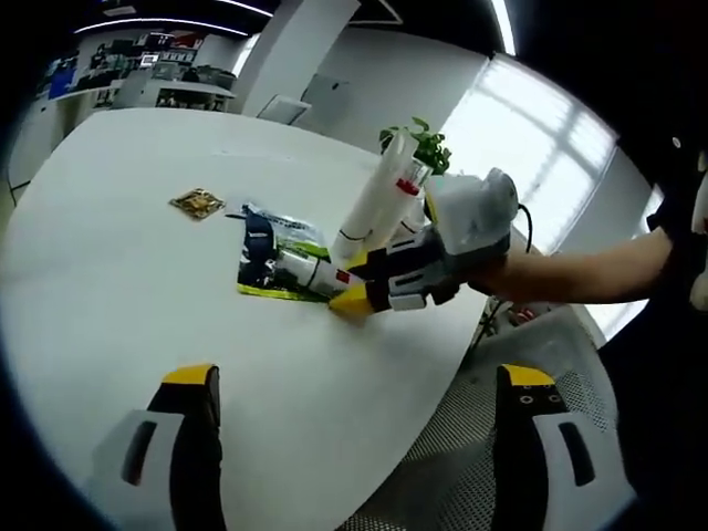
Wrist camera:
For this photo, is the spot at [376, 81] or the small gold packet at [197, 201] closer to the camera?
the small gold packet at [197, 201]
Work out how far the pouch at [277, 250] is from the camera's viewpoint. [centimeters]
26.9 centimeters
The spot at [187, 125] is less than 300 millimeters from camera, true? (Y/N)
N
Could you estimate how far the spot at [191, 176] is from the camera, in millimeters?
299 millimeters
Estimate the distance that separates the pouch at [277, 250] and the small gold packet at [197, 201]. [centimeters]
14.6 centimeters
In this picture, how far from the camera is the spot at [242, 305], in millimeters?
195 millimeters
